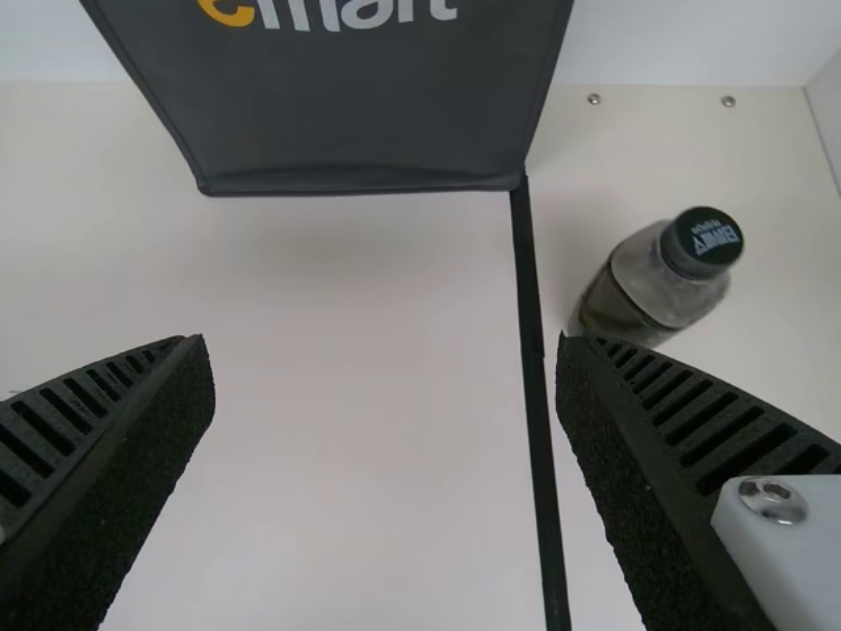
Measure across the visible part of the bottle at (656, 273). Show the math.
Physical size ≈ 6.4 cm
Edge pixels: (633, 236), (689, 325)
Size in pixels = √((689 − 633)² + (325 − 236)²) = 105 px
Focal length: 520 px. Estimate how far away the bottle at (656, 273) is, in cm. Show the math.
Depth = focal length × physical size ÷ size in pixels = 520 × 6.4 ÷ 105 = 31.7 cm
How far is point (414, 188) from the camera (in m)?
0.47
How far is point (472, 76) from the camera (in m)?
0.35
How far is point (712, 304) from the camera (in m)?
0.31
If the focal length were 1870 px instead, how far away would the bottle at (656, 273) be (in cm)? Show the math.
Depth = focal length × physical size ÷ size in pixels = 1870 × 6.4 ÷ 105 = 114.0 cm
